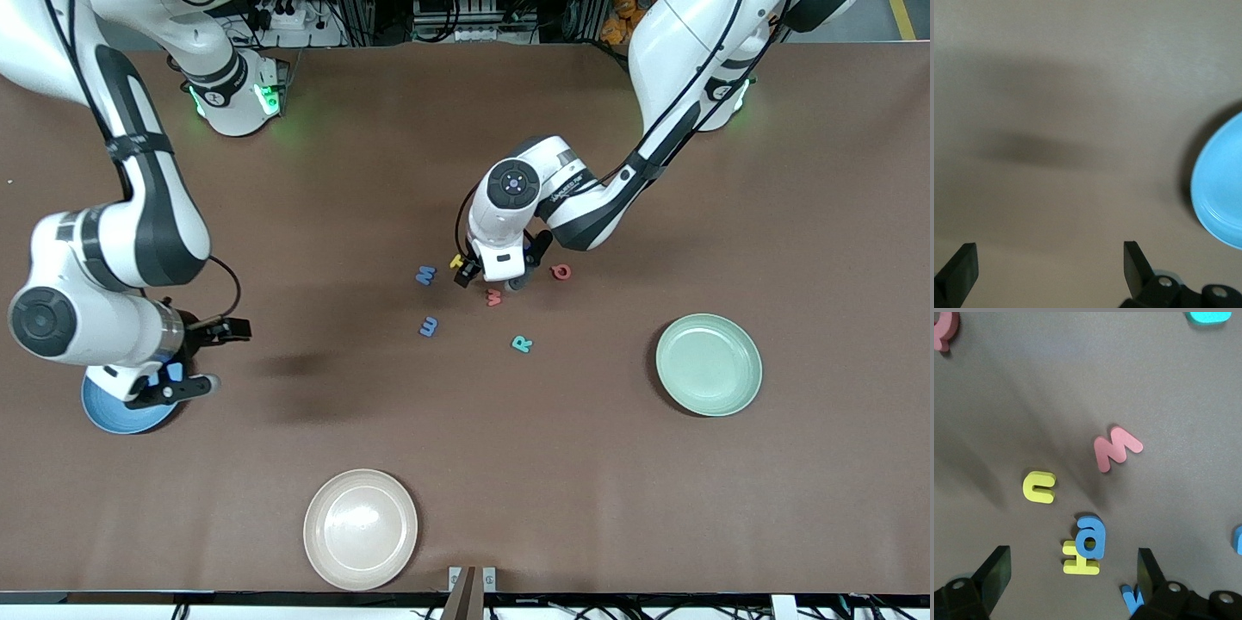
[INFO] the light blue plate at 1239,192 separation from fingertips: 0.268 metres
